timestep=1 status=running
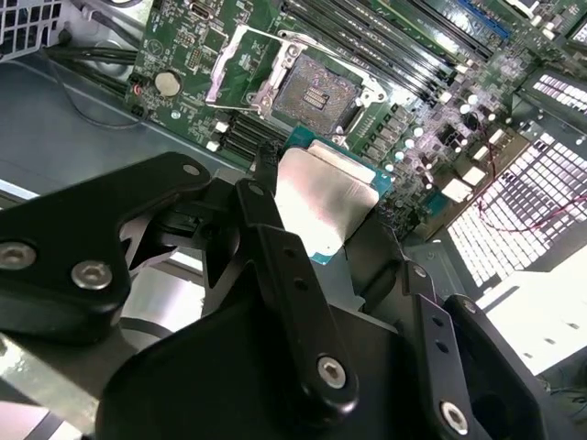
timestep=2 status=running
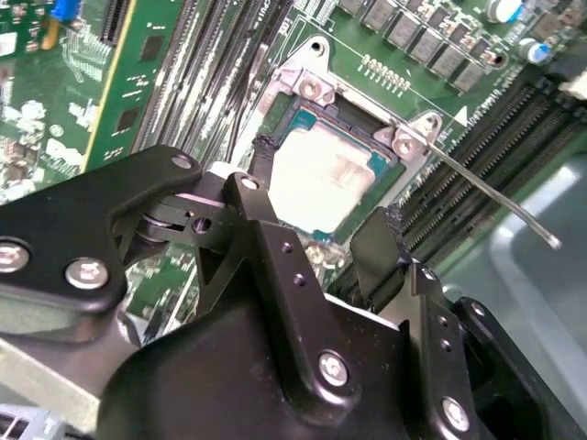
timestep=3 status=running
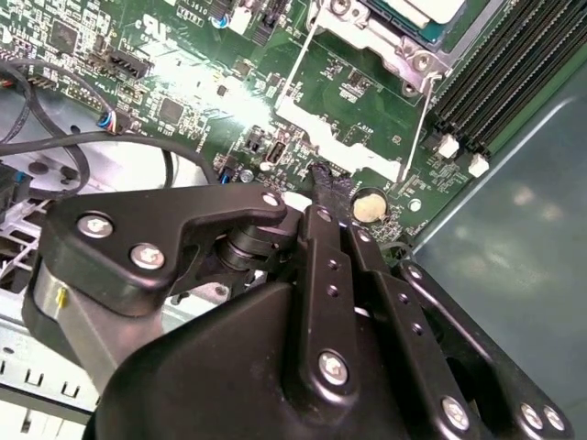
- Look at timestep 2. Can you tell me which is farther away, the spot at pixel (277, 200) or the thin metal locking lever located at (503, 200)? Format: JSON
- {"value": "spot at pixel (277, 200)"}
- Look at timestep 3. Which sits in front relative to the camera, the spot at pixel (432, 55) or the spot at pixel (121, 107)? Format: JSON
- {"value": "spot at pixel (432, 55)"}
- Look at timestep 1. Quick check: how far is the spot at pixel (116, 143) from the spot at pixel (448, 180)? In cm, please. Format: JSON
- {"value_cm": 28.1}
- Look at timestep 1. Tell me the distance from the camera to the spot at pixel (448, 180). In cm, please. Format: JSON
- {"value_cm": 32.5}
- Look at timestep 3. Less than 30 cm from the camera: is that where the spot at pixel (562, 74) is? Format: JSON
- {"value": true}
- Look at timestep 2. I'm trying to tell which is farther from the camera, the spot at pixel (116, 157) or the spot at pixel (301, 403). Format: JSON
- {"value": "spot at pixel (116, 157)"}
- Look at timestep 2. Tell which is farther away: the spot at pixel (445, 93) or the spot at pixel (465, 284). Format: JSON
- {"value": "spot at pixel (465, 284)"}
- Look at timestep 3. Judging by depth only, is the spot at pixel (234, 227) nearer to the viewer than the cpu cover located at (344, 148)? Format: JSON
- {"value": true}
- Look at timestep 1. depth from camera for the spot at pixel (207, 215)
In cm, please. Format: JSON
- {"value_cm": 10.3}
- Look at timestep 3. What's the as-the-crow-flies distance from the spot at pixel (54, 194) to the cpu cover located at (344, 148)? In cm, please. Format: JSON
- {"value_cm": 17.1}
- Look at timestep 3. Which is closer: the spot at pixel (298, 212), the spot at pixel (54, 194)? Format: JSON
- {"value": "spot at pixel (298, 212)"}
